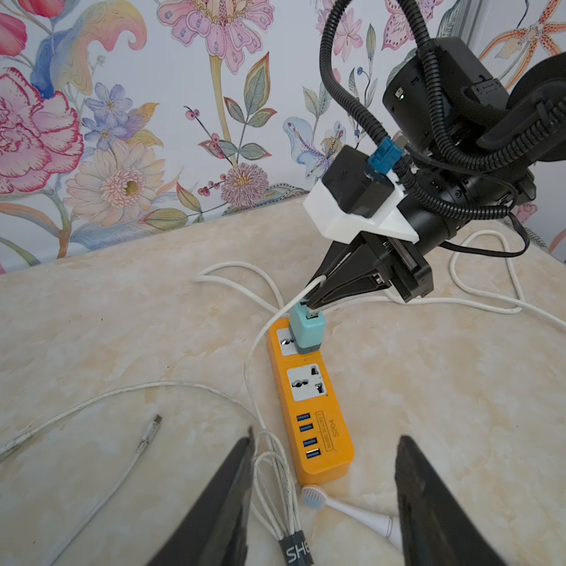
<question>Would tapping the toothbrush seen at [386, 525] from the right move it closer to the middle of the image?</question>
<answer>yes</answer>
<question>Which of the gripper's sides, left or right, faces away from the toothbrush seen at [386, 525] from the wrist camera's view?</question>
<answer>left</answer>
